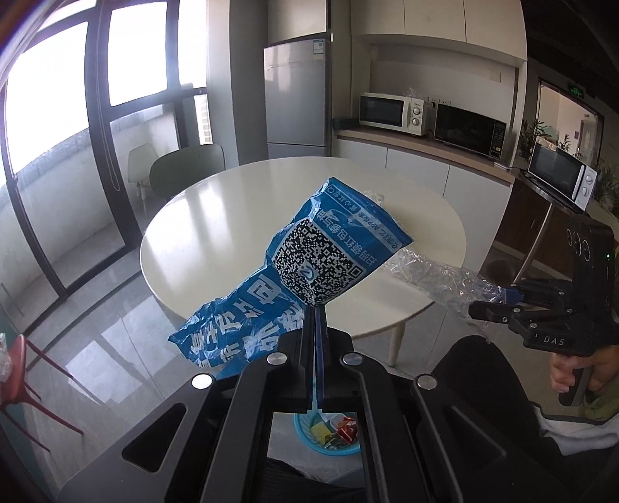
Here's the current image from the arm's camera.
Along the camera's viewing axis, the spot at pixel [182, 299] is 30.6 centimetres out.
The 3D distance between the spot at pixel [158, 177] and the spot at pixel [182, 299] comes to 116.0 centimetres.
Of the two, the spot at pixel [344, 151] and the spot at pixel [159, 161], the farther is the spot at pixel [344, 151].
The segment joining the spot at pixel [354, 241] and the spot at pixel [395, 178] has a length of 66.7 centimetres.
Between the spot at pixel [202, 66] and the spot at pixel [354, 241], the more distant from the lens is the spot at pixel [202, 66].
